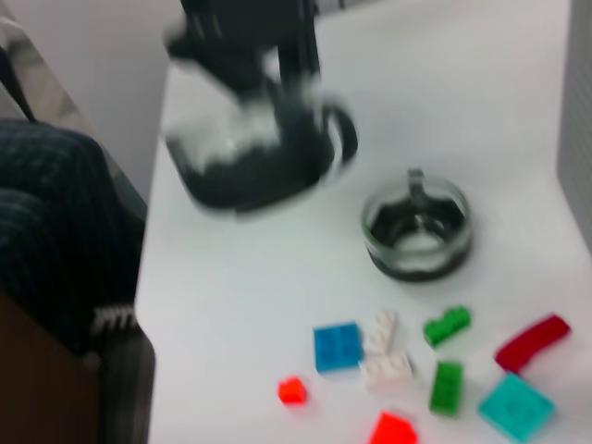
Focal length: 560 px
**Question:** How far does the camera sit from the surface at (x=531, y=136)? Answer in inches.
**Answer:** 18.5

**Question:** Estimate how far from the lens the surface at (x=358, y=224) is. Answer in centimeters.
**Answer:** 45.9

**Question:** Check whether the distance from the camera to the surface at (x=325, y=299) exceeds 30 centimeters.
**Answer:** Yes.

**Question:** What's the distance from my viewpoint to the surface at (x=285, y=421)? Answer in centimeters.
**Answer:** 36.8

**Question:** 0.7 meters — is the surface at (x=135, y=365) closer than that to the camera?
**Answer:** No.

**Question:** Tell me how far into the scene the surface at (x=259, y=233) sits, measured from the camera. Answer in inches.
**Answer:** 19.0

